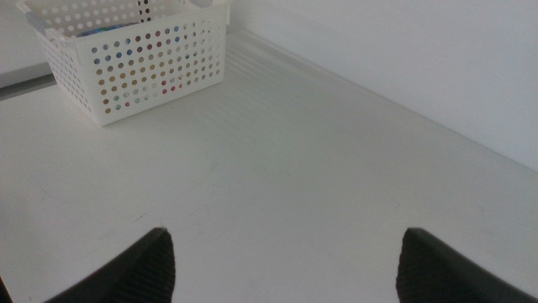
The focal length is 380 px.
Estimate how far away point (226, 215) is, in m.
0.46
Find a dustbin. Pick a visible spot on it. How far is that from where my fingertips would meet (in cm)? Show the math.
Where the fingertips would meet: pixel (289, 252), depth ≈ 11.9 cm
Dustbin: pixel (134, 63), depth ≈ 55.1 cm
Ahead = object depth - fingertip depth = 55.1 - 11.9 = 43.2 cm
Right of the fingertips ≈ -20.0 cm
Down from the fingertips ≈ -15.7 cm
Distance = √(ahead² + right² + down²) = √(43.2² + (-20.0)² + (-15.7)²) = 50.1 cm
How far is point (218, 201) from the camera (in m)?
0.48
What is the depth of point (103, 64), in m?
0.52
